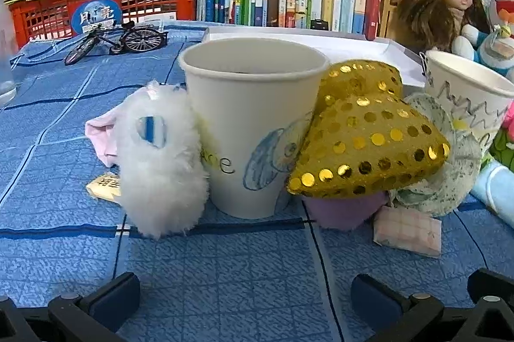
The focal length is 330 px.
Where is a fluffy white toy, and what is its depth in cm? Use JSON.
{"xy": [163, 180], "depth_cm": 14.6}
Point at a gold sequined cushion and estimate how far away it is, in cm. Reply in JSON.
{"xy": [371, 142], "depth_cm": 13.6}
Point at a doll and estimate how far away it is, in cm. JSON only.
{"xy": [444, 1], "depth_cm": 44.4}
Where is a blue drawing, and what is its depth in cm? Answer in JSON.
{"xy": [275, 154], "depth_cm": 16.2}
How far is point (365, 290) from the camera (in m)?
0.124
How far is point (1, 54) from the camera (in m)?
0.323
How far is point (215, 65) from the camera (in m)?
0.178
